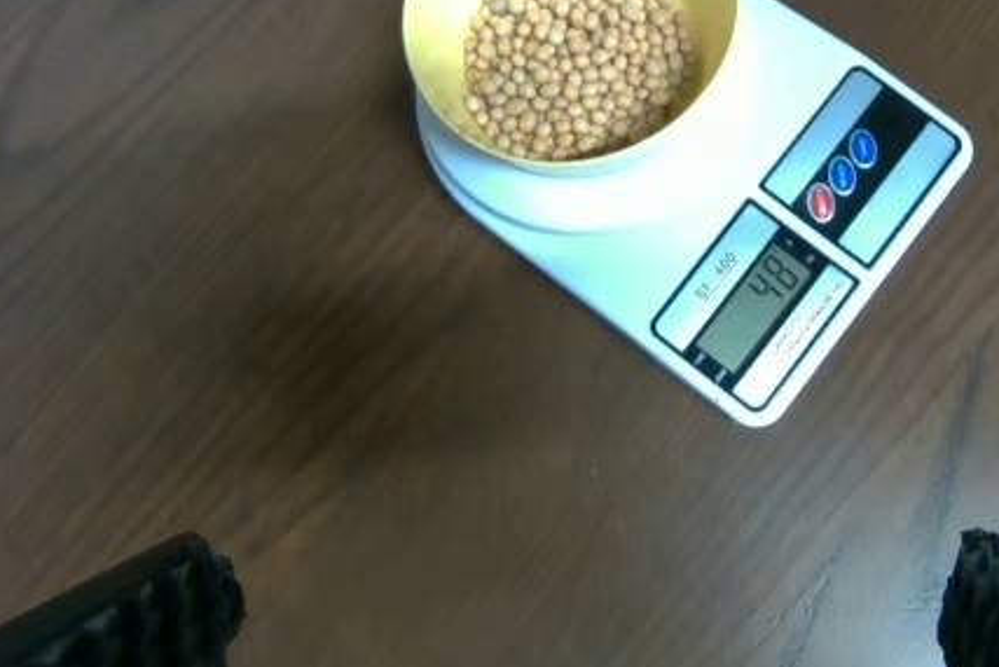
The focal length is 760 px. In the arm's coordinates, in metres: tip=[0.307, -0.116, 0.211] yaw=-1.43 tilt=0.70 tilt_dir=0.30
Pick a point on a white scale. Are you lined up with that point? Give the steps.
White scale: at (726, 246)
Where the gripper would land if lowered vertically: (658, 530)
Gap right in the picture ≈ 0.029 m
Gap up in the picture ≈ 0.110 m
Picture right, in the arm's axes = (cos(yaw), sin(yaw)) = (cos(-1.43), sin(-1.43)) = (0.140, -0.990)
Picture up, in the arm's axes = (-sin(yaw), cos(yaw)) = (0.990, 0.140)
Move = gap right × picture right + gap up × picture up = 0.029 × (0.140, -0.990) + 0.110 × (0.990, 0.140) = (0.113, -0.013) m
Target = tip + move = (0.307, -0.116) + (0.113, -0.013) = (0.420, -0.129) m
Length of the move = √(0.113² + (-0.013)²) = 0.114 m
Lined up (within 0.02 m)? 0.114 ≥ 0.02, so no
